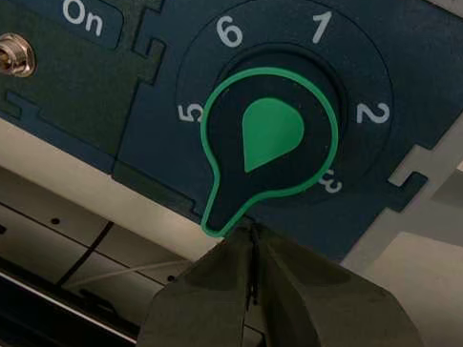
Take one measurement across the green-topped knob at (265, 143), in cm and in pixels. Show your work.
Actual size: about 4.1 cm
Edge pixels: (203, 144), (338, 143)
Size in pixels = sqrt((338 - 203)^2 + (144 - 143)^2) = 135 px
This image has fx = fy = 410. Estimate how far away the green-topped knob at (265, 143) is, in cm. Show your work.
Distance = focal length * actual size / size in pixels = 410 * 4.1 / 135 = 12.5 cm
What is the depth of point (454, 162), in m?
0.129
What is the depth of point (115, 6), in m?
0.136
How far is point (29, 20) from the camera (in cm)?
14.8
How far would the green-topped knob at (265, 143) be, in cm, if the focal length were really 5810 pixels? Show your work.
Distance = focal length * actual size / size in pixels = 5810 * 4.1 / 135 = 176.5 cm
